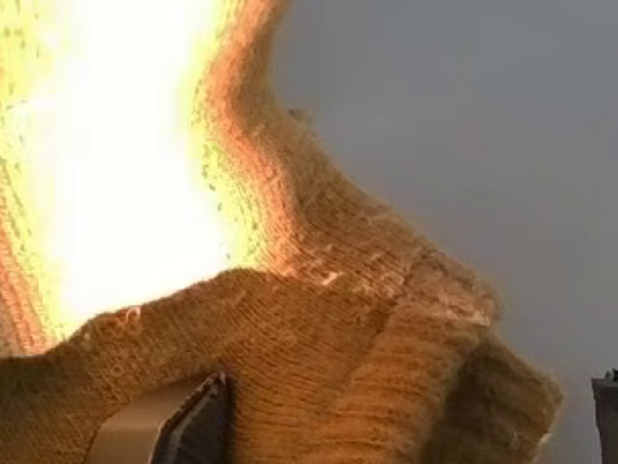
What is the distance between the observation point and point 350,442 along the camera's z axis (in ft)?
0.28

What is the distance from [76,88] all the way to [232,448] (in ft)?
0.14

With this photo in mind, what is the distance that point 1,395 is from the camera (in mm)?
94

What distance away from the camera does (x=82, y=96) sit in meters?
0.09

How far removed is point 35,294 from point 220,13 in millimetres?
38

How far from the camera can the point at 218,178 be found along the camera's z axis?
0.336 feet

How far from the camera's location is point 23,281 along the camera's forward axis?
3.65 inches

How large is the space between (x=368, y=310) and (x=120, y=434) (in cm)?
3.6

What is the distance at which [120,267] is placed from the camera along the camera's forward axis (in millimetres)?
100

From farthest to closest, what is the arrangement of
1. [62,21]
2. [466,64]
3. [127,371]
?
[466,64], [127,371], [62,21]

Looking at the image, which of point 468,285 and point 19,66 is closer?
point 19,66

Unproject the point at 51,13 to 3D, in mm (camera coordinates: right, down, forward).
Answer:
(-23, -20, 76)

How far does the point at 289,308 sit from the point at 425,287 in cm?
1.7

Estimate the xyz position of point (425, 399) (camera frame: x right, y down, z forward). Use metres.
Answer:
(0.013, 0.019, 0.090)

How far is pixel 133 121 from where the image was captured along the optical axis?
0.09 m

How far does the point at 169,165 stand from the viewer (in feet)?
0.33

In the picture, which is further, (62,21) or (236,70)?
(236,70)

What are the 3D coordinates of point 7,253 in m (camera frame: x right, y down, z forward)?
(-0.033, 0.002, 0.090)

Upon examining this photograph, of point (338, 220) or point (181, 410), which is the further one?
point (338, 220)

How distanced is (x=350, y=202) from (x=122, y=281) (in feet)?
0.10

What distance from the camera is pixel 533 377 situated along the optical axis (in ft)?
0.32

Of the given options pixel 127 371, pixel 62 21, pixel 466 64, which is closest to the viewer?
pixel 62 21

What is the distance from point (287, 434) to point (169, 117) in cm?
3.9
